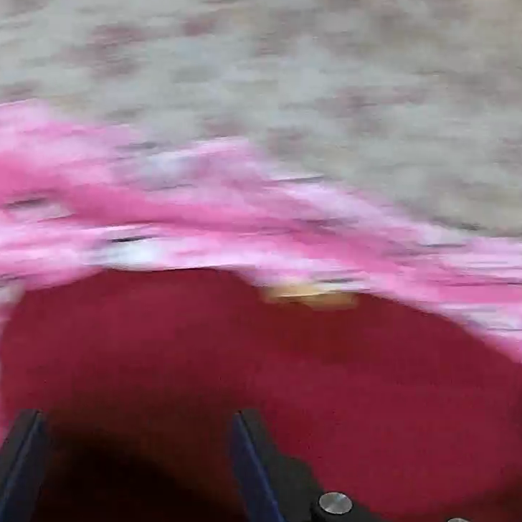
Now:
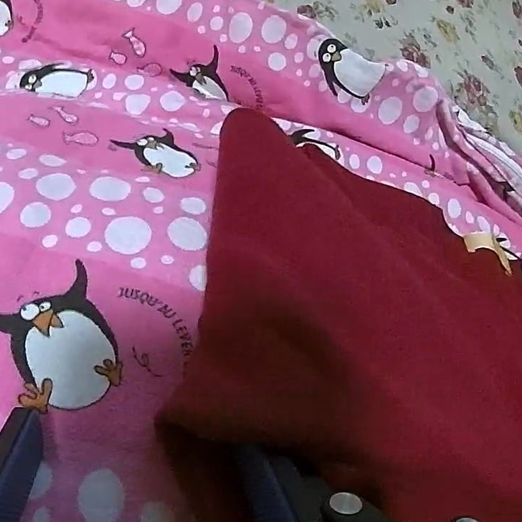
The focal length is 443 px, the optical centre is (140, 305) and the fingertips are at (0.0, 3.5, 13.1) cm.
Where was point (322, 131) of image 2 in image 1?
[139, 226]
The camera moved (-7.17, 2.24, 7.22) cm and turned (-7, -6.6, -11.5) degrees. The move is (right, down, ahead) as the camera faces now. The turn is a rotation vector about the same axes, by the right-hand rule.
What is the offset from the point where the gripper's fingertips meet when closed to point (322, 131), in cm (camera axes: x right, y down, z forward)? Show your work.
Match in image 1: (139, 226)
Lens distortion: too large to triangulate
Depth by eye ≈ 29.2 cm
Right of the camera ≈ 13.5 cm
Down from the camera ≈ -13.0 cm
Offset = (right, down, depth) - fingertips = (13.5, -13.0, 29.2) - (0.0, 3.5, 13.1) = (13.5, -16.5, 16.1) cm
Between the fingers? no
